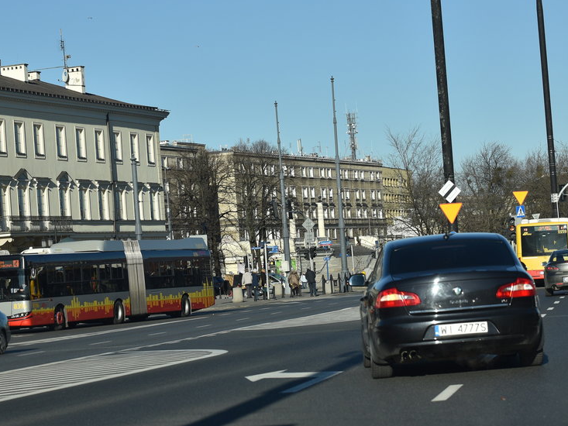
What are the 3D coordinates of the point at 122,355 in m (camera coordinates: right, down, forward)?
(-2.98, 2.63, 21.99)

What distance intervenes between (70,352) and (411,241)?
12948 mm

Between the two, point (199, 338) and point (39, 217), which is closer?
point (199, 338)

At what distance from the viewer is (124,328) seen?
40693 millimetres

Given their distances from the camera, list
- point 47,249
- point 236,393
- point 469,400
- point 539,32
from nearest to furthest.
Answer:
point 469,400
point 236,393
point 47,249
point 539,32

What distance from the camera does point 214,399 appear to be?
42.2 ft

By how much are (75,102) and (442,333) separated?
222 ft

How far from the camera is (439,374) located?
45.3ft

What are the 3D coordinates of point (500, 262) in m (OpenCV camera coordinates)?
(2.43, 0.55, 13.36)

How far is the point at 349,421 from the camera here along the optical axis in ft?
33.6

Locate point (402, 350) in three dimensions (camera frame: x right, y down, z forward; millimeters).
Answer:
(1267, 1470, 12755)

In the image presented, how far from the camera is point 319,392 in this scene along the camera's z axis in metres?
12.8

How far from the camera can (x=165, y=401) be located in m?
12.9

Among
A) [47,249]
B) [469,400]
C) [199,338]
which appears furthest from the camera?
[47,249]

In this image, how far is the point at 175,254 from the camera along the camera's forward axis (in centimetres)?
4925

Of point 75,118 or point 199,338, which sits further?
point 75,118

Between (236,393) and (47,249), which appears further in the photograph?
(47,249)

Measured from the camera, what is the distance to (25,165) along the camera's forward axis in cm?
7394

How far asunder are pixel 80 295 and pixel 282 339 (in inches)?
850

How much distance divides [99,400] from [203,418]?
2645 mm

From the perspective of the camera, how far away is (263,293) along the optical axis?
2827 inches

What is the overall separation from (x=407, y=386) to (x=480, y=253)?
1851 millimetres

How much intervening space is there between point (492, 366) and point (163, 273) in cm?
3479
